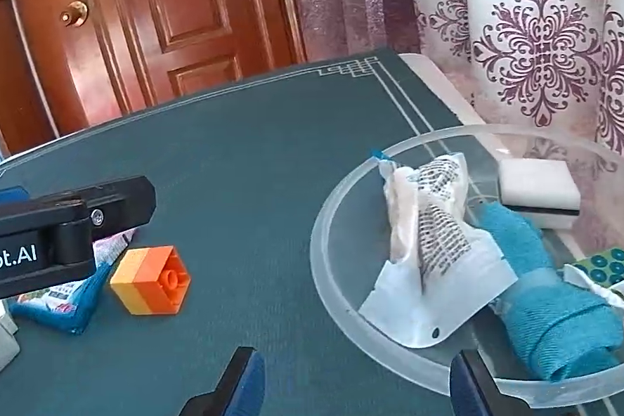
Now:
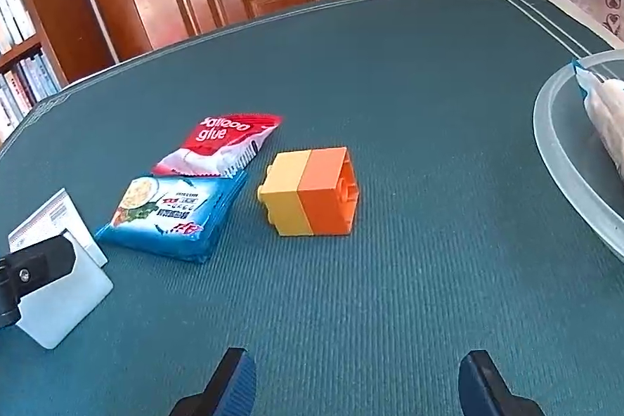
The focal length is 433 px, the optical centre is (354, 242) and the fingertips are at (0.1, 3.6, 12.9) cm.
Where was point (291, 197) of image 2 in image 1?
[130, 286]
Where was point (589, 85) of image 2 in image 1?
[386, 173]
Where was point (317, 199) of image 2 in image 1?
[148, 288]
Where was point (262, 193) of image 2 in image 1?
[112, 283]
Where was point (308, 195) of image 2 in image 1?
[141, 285]
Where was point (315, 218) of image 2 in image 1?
[151, 302]
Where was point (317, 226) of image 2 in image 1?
[154, 308]
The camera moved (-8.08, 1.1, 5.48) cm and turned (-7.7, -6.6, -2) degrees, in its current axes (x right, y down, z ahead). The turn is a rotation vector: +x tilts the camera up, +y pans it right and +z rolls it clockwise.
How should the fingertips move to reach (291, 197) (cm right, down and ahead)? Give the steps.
Match in image 1: (130, 286)
Lens distortion: too large to triangulate
Estimated depth ≈ 20.3 cm
Right of the camera = (x - centre x) · depth / focal length = (291 - 354) · 20.3 / 433 = -3.0 cm
Down from the camera = (y - centre y) · depth / focal length = (197 - 242) · 20.3 / 433 = -2.1 cm
Offset = (right, down, depth) - fingertips = (-3.0, -2.1, 20.3) - (0.1, 3.6, 12.9) = (-3.1, -5.7, 7.4) cm
Between the fingers? no
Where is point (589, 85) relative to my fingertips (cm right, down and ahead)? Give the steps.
Match in image 1: (386, 173)
Lens distortion: too large to triangulate
Estimated depth ≈ 21.1 cm
Right of the camera ≈ 13.6 cm
Down from the camera ≈ -9.1 cm
Offset = (right, down, depth) - fingertips = (13.6, -9.1, 21.1) - (0.1, 3.6, 12.9) = (13.5, -12.7, 8.2) cm
Between the fingers? no
